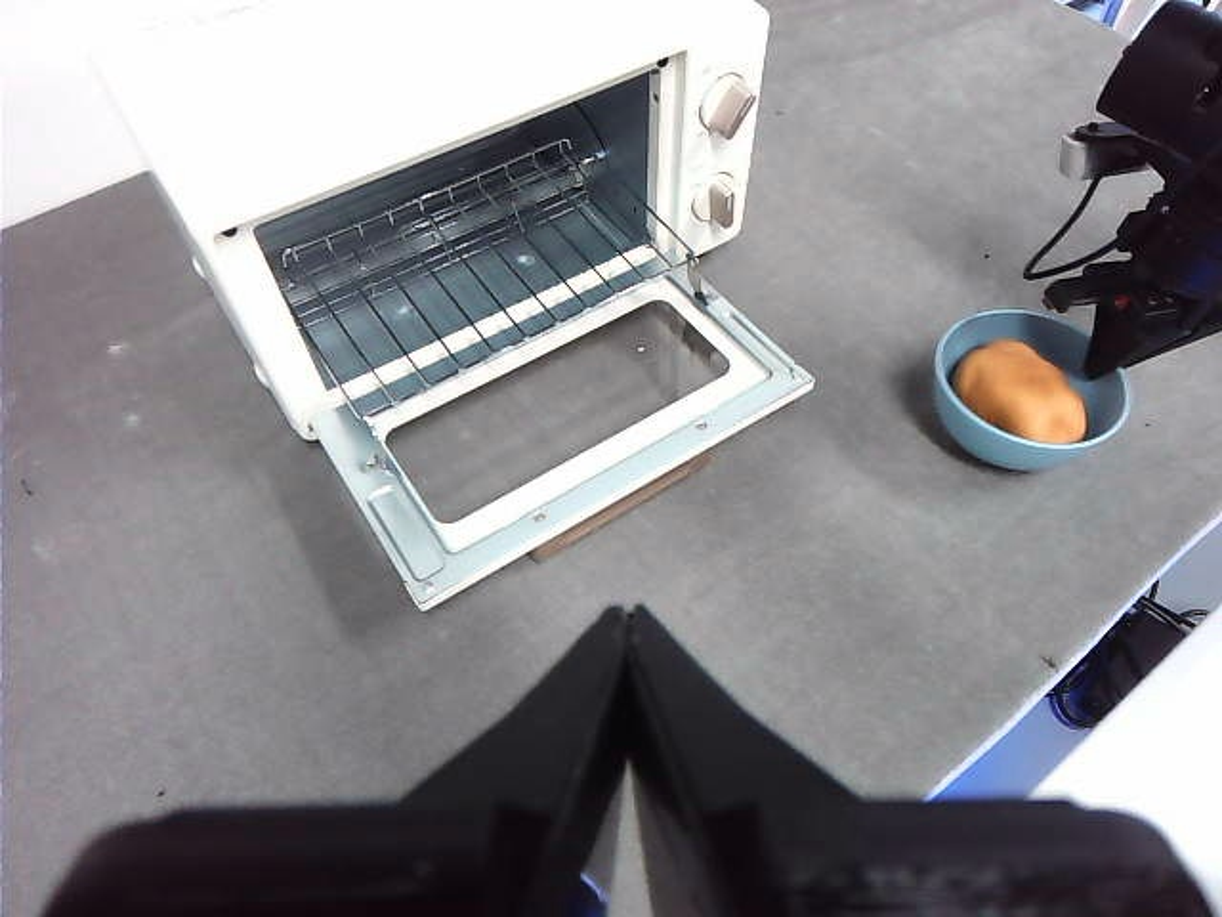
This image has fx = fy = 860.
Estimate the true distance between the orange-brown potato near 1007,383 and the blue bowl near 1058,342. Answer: 2.5 in
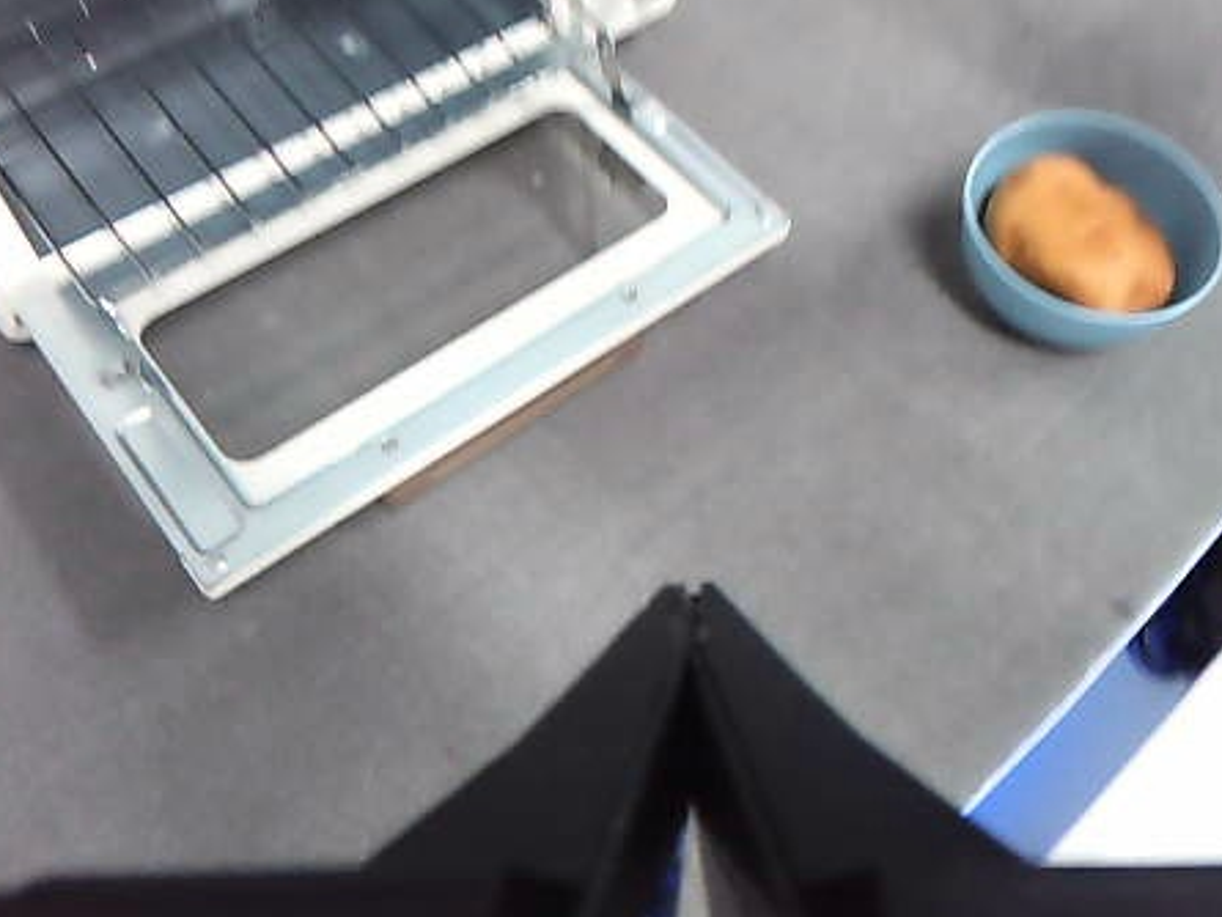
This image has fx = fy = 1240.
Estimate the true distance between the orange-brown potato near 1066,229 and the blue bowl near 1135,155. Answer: 2.8 in
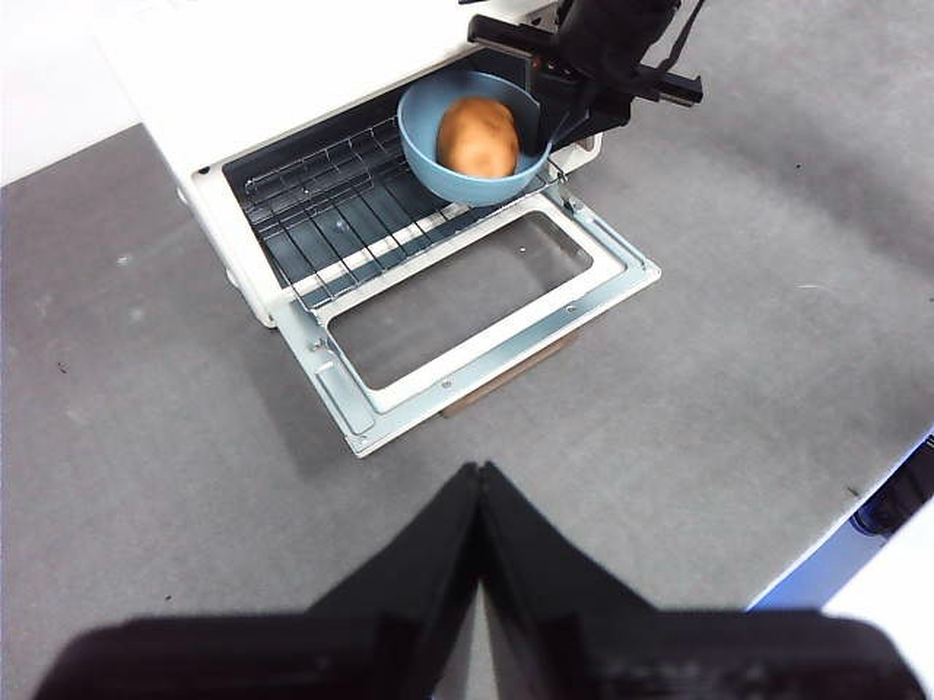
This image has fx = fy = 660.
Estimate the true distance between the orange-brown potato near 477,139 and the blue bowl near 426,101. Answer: 2.4 in
